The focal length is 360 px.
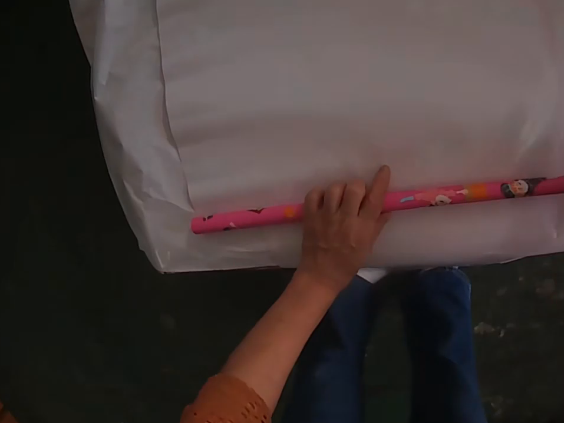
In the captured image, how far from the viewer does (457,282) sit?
0.769 meters

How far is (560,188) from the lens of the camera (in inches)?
12.44

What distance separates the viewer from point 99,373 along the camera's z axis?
4.907ft

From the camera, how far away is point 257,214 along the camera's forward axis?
0.440 metres

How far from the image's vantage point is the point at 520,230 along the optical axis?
0.377 m

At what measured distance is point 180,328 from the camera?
154.8cm

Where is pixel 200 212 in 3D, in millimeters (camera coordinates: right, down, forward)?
(-109, 1, 471)

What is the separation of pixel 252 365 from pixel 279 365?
3.0 cm

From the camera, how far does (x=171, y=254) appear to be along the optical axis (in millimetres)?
513

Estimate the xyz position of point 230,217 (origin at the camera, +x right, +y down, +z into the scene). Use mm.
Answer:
(-65, 7, 447)

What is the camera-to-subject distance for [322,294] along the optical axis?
39.2cm

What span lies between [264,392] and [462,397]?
38.2 centimetres

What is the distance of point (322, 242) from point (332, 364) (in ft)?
1.015

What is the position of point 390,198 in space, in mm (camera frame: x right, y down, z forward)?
(118, -15, 383)

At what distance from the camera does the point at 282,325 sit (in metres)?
0.369
